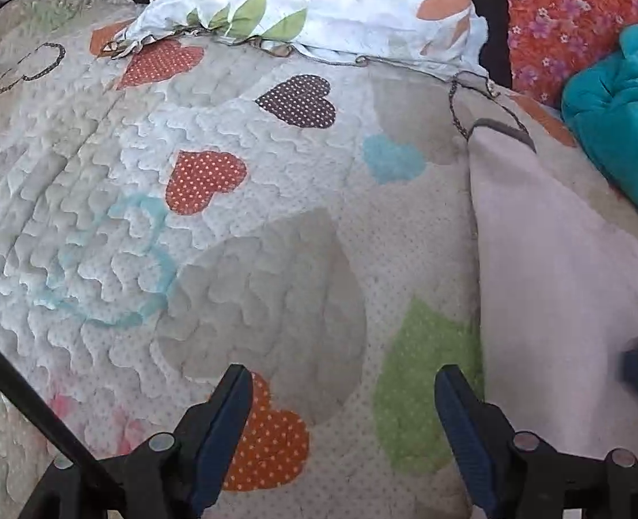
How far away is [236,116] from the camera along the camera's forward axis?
273 mm

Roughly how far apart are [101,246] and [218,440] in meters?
0.17

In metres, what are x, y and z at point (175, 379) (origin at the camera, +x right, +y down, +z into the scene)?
(-0.073, 0.059, 0.160)

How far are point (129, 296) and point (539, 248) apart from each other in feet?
0.82

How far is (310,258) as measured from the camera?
0.690 ft

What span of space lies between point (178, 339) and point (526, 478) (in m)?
0.17

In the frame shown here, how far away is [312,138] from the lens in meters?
0.27

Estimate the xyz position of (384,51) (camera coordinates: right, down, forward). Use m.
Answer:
(0.067, -0.226, 0.333)

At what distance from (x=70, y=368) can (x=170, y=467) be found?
0.426 ft

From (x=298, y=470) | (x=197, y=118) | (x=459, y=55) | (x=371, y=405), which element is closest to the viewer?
(x=298, y=470)

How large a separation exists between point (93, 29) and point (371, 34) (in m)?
0.37

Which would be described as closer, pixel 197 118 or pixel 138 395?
pixel 138 395

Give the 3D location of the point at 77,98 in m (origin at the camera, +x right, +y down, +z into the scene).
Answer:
(-0.235, -0.157, 0.258)

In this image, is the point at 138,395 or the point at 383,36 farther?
the point at 383,36

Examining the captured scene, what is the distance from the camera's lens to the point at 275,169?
0.25 meters

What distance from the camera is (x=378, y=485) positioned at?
14.2 cm

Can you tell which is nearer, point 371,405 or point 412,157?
point 371,405

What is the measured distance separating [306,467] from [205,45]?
390 millimetres

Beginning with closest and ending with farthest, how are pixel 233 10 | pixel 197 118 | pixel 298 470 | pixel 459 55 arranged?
pixel 298 470, pixel 197 118, pixel 233 10, pixel 459 55

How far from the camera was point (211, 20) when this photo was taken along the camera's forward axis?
0.31m

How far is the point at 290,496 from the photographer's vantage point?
5.34 inches

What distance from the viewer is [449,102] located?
1.057ft

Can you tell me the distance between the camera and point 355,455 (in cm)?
15.0
